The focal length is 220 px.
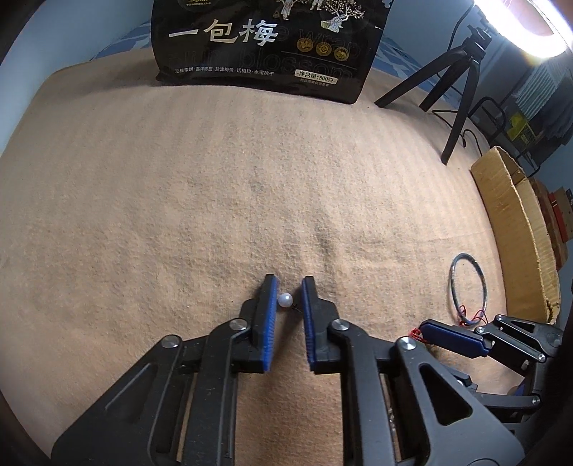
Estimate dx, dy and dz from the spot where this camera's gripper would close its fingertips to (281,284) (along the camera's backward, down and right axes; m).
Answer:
(0.008, -0.002, -0.003)

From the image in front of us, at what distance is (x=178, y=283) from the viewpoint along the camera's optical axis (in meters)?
0.110

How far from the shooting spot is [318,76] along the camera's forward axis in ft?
0.637

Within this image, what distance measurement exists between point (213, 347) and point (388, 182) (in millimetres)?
181

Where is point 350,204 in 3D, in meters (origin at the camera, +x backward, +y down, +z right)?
(-0.158, -0.016, 0.046)

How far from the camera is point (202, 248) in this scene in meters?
0.121

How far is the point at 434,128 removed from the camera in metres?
0.272

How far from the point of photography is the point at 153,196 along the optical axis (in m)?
0.127

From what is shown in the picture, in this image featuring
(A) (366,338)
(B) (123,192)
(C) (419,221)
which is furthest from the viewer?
(C) (419,221)

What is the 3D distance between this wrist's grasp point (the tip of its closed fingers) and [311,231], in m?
0.037

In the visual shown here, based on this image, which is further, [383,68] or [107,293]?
[383,68]

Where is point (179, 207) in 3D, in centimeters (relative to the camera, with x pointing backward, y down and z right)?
(-12.8, -1.2, -6.8)

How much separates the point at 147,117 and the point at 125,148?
0.041 meters

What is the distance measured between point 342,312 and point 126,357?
132 mm

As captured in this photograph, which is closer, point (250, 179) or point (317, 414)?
point (317, 414)

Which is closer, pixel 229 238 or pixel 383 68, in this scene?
pixel 229 238

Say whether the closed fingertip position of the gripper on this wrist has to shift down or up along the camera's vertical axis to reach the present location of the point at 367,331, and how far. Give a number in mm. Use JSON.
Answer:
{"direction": "down", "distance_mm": 31}

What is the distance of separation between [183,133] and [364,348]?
185mm

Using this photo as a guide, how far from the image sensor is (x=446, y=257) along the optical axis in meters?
0.160

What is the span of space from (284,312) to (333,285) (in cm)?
3.4

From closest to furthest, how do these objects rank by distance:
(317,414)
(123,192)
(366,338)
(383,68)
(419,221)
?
(366,338) → (317,414) → (123,192) → (419,221) → (383,68)

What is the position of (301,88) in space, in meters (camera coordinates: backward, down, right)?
(-0.205, -0.148, 0.015)

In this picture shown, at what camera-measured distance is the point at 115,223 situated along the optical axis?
11.2 cm

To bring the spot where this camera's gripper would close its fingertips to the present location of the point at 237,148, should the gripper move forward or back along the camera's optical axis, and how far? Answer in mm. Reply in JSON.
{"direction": "forward", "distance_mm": 28}

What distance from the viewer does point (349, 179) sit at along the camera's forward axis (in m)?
0.169

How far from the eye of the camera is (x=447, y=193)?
0.201 metres

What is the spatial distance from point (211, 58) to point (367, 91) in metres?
0.211
